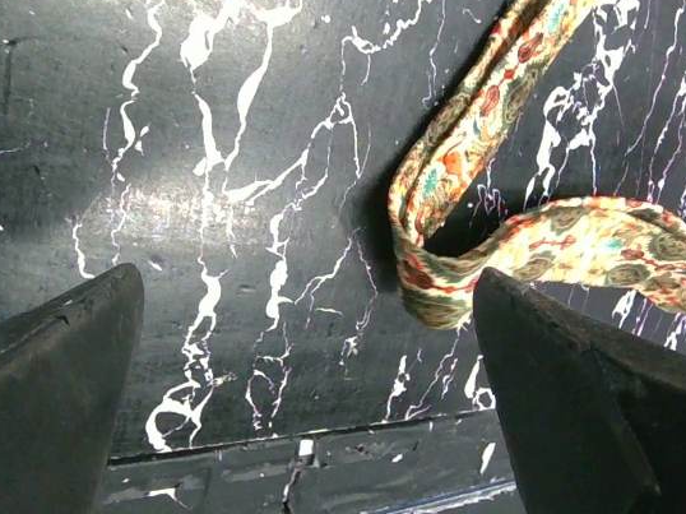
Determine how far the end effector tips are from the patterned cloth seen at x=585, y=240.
24.6 cm.
